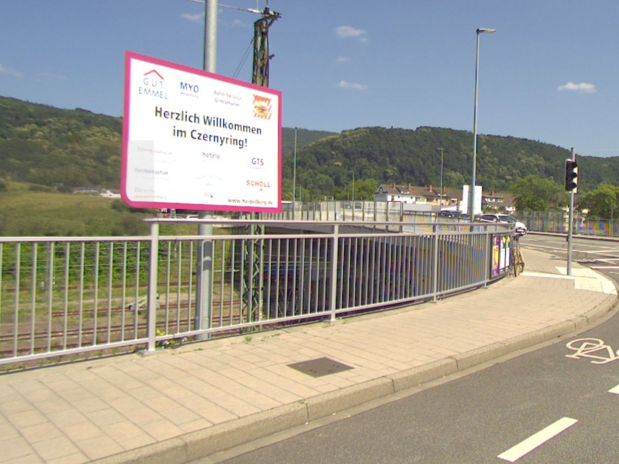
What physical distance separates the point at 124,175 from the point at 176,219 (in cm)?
64

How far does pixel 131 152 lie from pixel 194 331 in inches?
1491

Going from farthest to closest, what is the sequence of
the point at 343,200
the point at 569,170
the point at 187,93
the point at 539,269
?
1. the point at 343,200
2. the point at 539,269
3. the point at 569,170
4. the point at 187,93

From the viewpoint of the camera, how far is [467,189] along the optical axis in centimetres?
2306

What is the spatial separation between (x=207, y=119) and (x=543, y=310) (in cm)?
558

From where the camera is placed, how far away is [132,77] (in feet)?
19.2

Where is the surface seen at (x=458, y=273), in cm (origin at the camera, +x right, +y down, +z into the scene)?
(272, 74, 974)

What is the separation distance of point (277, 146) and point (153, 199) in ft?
5.70

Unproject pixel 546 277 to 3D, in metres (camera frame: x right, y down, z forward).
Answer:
(5.87, 1.08, 12.97)

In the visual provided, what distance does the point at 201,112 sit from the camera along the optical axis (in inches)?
250

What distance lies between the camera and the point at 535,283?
11670mm

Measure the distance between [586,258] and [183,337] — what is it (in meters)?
29.2

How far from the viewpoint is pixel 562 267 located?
15724 mm

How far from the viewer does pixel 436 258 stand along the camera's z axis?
29.6ft

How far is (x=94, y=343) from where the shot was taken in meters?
38.2

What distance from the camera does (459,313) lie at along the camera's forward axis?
7.84m

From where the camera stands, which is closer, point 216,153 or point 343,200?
point 216,153

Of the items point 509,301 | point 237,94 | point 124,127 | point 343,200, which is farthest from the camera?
point 343,200

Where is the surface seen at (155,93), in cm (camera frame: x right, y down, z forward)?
(-156, -138, 597)

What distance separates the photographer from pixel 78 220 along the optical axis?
5.37 meters

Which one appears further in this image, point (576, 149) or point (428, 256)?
point (576, 149)

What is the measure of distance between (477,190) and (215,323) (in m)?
28.3
